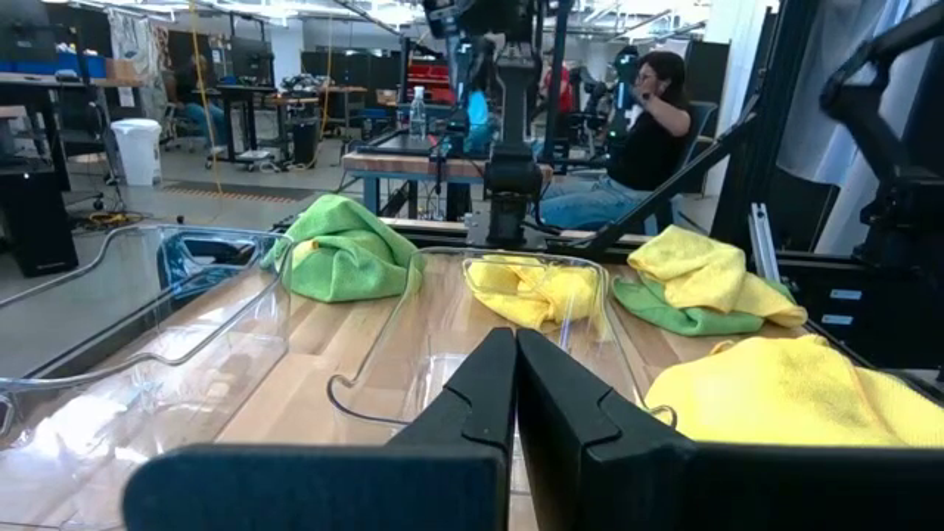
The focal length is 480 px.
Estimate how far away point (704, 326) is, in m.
0.533
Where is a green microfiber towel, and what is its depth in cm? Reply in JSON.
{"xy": [348, 260], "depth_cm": 56.6}
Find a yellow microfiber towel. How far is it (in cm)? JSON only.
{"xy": [775, 391], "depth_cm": 30.5}
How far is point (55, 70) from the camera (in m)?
3.091
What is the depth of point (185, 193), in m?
3.762
